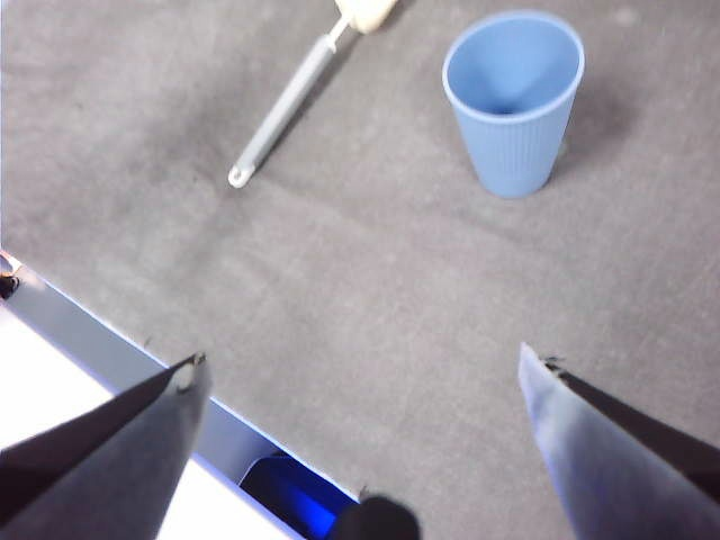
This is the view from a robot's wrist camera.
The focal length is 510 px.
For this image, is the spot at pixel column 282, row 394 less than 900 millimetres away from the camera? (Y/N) Y.
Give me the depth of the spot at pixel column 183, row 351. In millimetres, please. About 410 millimetres.
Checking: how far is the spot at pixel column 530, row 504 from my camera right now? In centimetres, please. About 30.9 centimetres.
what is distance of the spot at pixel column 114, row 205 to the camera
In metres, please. About 0.494 metres.
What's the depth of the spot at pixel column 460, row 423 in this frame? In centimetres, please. About 33.7 centimetres.
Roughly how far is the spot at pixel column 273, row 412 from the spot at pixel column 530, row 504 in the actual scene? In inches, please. About 7.2 inches.
